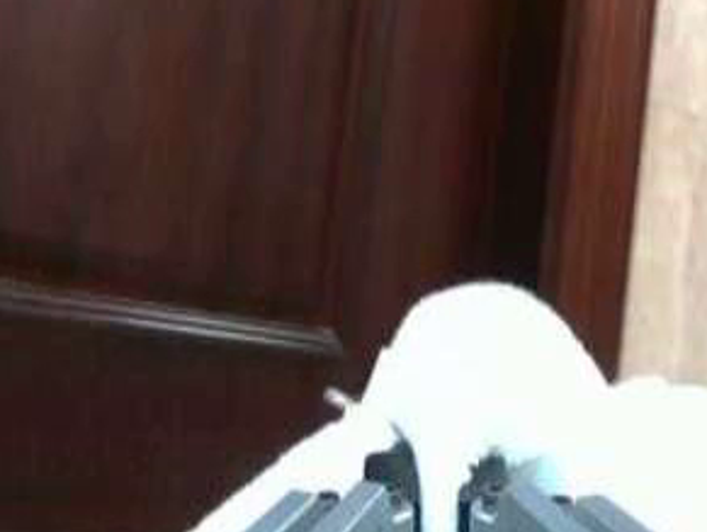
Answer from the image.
> Please give distance of point 302,15 from point 317,88. [cm]
4.7
> At what distance from the camera does point 535,431 appear in cm?
19.5
> What's the distance from my viewpoint to point 630,127 in cm?
63.9
> Work out how far point 302,15 is from the camera's viewpoint. [cm]
65.7
> distance camera point 683,195
[cm]
68.1
